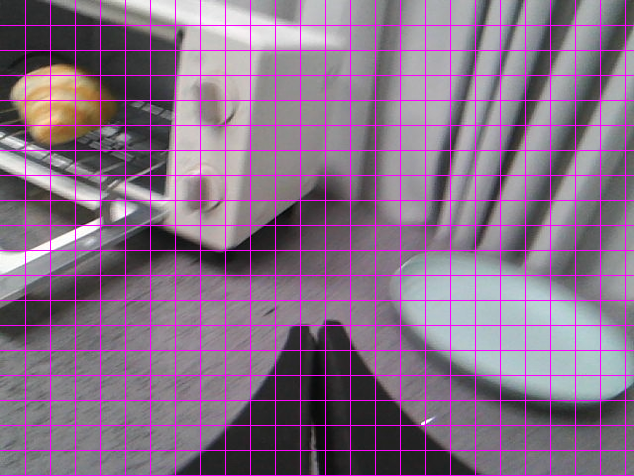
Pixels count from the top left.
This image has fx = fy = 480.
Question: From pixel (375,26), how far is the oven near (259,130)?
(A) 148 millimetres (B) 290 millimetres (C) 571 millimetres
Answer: (B) 290 millimetres

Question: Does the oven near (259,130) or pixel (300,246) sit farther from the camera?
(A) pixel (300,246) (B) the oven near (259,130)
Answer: (A) pixel (300,246)

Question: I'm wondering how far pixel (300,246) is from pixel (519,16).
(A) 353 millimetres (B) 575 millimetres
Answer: (A) 353 millimetres

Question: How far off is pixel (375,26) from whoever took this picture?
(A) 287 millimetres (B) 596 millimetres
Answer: (B) 596 millimetres

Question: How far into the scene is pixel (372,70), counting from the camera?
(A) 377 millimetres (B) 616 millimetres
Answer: (B) 616 millimetres

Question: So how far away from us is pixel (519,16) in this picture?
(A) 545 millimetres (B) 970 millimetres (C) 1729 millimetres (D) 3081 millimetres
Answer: (A) 545 millimetres

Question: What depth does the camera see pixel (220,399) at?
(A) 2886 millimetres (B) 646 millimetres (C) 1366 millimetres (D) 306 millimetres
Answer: (D) 306 millimetres

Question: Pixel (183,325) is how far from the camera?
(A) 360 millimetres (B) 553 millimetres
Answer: (A) 360 millimetres

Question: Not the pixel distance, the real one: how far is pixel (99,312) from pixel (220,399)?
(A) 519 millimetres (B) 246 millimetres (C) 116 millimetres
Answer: (C) 116 millimetres

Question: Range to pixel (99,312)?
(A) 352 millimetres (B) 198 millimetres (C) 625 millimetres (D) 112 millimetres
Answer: (A) 352 millimetres

